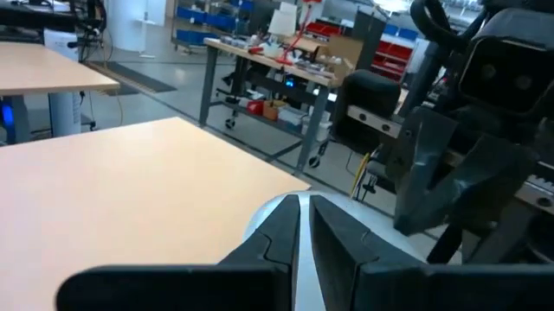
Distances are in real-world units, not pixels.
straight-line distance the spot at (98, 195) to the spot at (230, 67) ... 116.4 in
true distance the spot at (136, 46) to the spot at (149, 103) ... 79.7 in
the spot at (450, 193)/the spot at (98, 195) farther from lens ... the spot at (98, 195)
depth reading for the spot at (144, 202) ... 28.9 in
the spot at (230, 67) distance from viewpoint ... 134.3 in
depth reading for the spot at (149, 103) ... 118.1 in
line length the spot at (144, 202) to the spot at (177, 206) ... 3.4 in
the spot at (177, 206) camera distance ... 29.8 in
